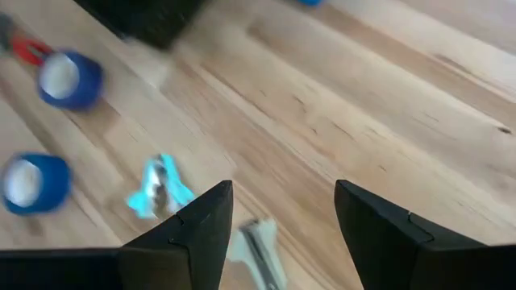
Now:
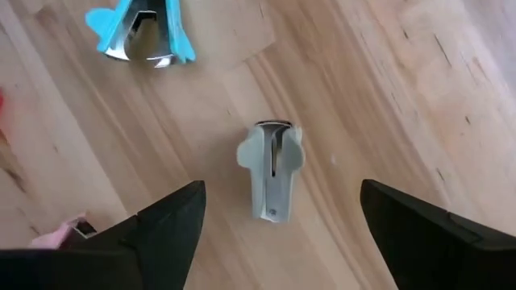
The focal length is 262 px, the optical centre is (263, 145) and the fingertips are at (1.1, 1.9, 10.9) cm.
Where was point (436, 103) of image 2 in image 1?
[354, 166]
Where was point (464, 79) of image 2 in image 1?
[366, 143]
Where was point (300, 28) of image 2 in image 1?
[250, 155]
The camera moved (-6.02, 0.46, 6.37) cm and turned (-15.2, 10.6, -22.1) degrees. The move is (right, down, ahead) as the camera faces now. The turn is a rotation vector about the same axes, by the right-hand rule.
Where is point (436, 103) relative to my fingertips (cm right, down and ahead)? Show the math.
In image 1: (354, 166)
Lens distortion: small
Corrected for the turn = (354, 166) rotated by (15.2, -10.6, 22.1) degrees = (302, 121)
Parallax in x = 302 - 436 = -134 px
Pixels from centre = 302 - 263 = 39 px
Depth = (focal length * move right - pixels from centre * move ahead) / parallax = (262 * (-6.02) - 39 * 6.37) / (-134) = (-1577.24 - 248.43) / (-134) = -1825.67 / (-134) = 13.6 cm
Right of the camera: about 9.1 cm
Down from the camera: about -2.2 cm
Offset = (right, down, depth) - fingertips = (9.1, -2.2, 13.6) - (1.1, 1.9, 10.9) = (8.0, -4.1, 2.7) cm
Between the fingers? no
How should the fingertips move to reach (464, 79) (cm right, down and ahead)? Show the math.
In image 1: (366, 143)
Lens distortion: small
Corrected for the turn = (366, 143) rotated by (15.2, -10.6, 22.1) degrees = (322, 105)
Parallax in x = 322 - 464 = -142 px
Pixels from centre = 322 - 263 = 59 px
Depth = (focal length * move right - pixels from centre * move ahead) / parallax = (262 * (-6.02) - 59 * 6.37) / (-142) = (-1577.24 - 375.83) / (-142) = -1953.07 / (-142) = 13.8 cm
Right of the camera: about 10.8 cm
Down from the camera: about -3.6 cm
Offset = (right, down, depth) - fingertips = (10.8, -3.6, 13.8) - (1.1, 1.9, 10.9) = (9.7, -5.5, 2.9) cm
Between the fingers? no
